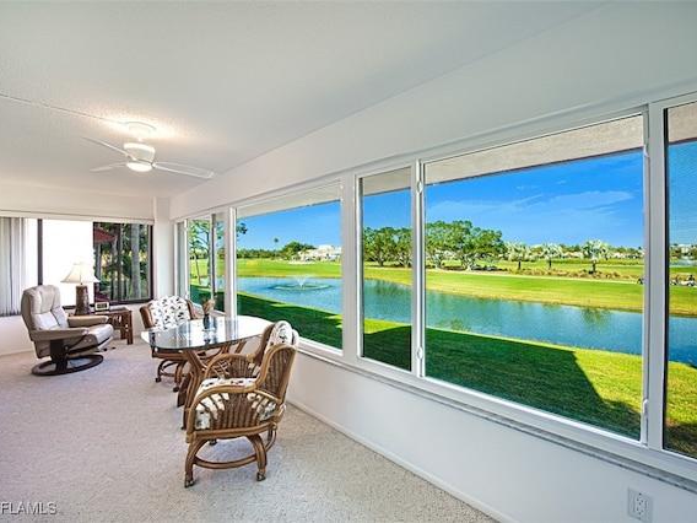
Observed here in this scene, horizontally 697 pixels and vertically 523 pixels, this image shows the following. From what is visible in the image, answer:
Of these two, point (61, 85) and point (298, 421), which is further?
point (298, 421)

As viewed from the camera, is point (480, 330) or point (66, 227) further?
point (66, 227)

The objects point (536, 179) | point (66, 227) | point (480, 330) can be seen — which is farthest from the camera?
point (66, 227)

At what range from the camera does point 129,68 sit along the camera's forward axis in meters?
2.00

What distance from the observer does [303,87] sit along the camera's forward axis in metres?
2.22

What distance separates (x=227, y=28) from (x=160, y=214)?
5662mm

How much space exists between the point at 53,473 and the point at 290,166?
295cm

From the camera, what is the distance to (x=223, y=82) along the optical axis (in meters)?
2.17

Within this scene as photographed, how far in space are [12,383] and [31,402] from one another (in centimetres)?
87

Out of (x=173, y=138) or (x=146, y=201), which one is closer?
(x=173, y=138)

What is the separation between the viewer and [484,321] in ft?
9.62

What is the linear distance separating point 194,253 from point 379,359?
15.1 ft

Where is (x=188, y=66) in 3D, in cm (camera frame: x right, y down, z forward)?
(-92, -113, 198)

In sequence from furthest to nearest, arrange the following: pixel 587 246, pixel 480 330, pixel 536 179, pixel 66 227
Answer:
pixel 66 227 → pixel 480 330 → pixel 536 179 → pixel 587 246

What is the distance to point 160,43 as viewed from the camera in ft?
5.76

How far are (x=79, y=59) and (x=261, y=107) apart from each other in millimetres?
1046

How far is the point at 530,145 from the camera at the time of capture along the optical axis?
77.7 inches

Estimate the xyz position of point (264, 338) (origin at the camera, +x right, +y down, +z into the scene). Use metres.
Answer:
(-0.67, 0.62, 2.74)

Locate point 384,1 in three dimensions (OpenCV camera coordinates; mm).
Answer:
(163, -1136, 1448)

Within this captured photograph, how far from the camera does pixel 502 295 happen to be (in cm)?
275

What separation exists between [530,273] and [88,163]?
4.93 meters

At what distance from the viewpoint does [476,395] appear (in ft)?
6.32

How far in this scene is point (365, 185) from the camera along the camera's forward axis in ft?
9.05
